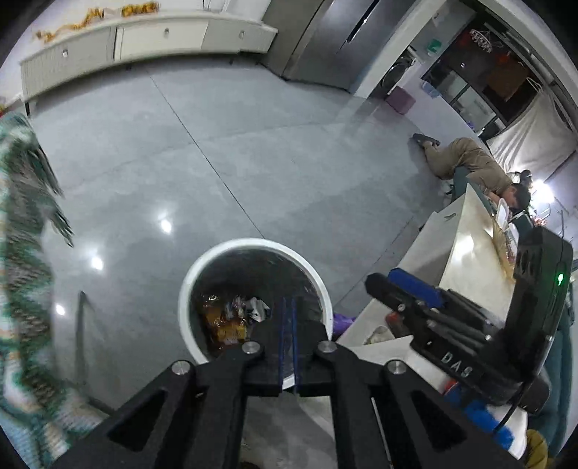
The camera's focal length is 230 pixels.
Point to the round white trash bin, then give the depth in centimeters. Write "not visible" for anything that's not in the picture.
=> (232, 250), 35.5 cm
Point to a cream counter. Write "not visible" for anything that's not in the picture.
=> (471, 261)
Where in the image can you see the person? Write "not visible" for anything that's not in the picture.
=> (475, 169)
